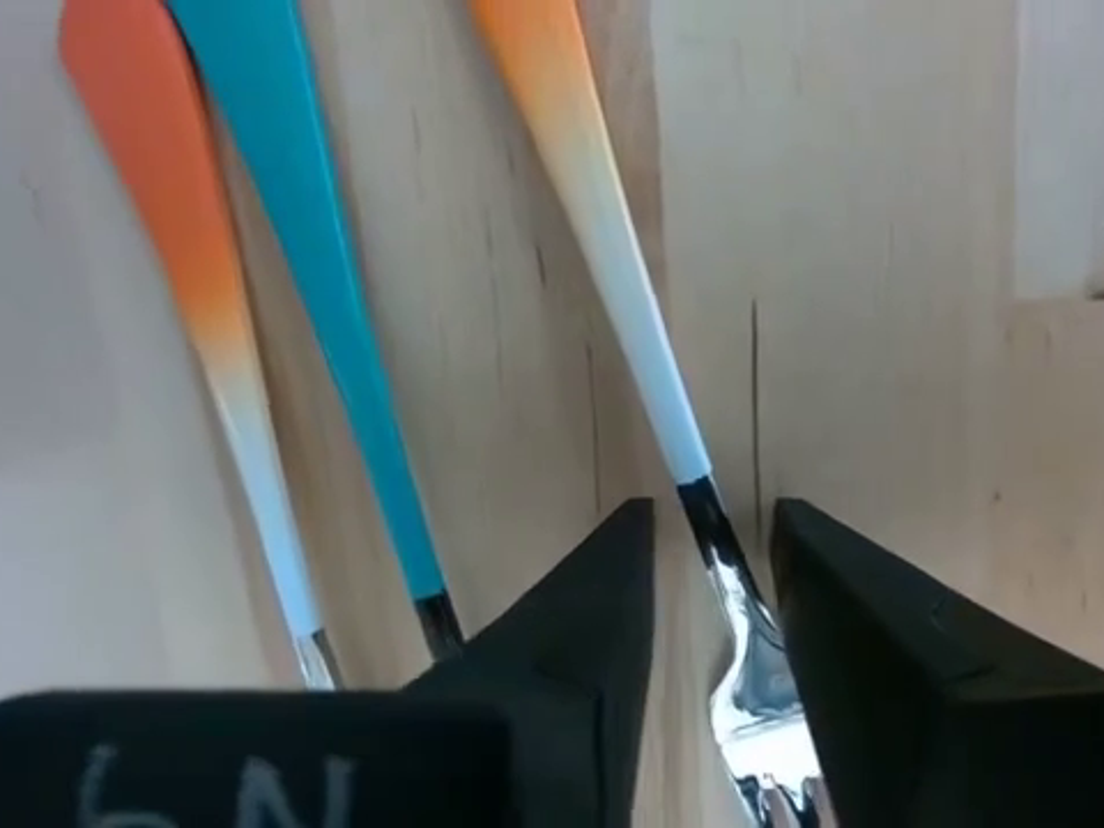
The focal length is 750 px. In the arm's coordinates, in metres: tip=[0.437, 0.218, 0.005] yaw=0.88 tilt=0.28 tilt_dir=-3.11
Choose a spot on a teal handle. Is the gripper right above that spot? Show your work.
Teal handle: at (247, 47)
Going straight down, the gripper lands at: (737, 542)
Error right in the picture ≈ -0.067 m
Error up in the picture ≈ 0.070 m
Picture right, in the arm's axes = (cos(yaw), sin(yaw)) = (cos(0.88), sin(0.88)) = (0.637, 0.771)
Picture up, in the arm's axes = (-sin(yaw), cos(yaw)) = (-0.771, 0.637)
Move = error right × picture right + error up × picture up = -0.067 × (0.637, 0.771) + 0.070 × (-0.771, 0.637) = (-0.097, -0.007) m
Goal = tip + move = (0.437, 0.218) + (-0.097, -0.007) = (0.340, 0.211) m
Length of the move = √((-0.097)² + (-0.007)²) = 0.097 m
Lined up (within 0.02 m)? 0.097 ≥ 0.02, so no
